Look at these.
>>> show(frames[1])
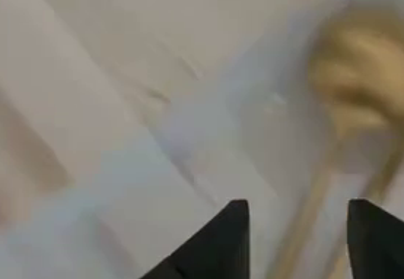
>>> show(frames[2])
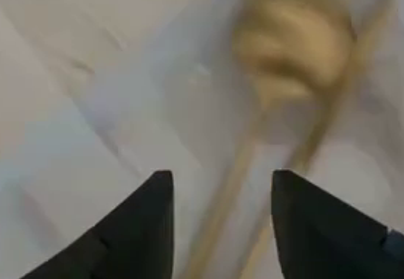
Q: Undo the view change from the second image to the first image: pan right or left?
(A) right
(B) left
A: (A)
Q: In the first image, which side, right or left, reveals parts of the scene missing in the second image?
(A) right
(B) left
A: (B)
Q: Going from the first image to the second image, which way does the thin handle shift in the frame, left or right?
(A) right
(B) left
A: (B)
